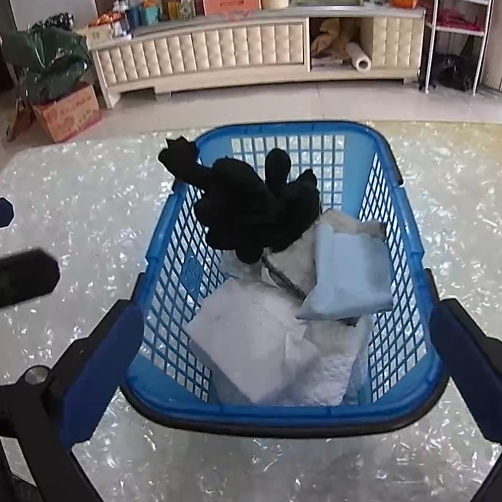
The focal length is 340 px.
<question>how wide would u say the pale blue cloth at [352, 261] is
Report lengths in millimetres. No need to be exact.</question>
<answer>Looks like 55 mm.</answer>
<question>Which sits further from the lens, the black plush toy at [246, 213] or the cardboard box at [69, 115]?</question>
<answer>The more distant is the cardboard box.</answer>
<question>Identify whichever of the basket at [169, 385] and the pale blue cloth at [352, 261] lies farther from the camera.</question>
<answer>The pale blue cloth is further away.</answer>
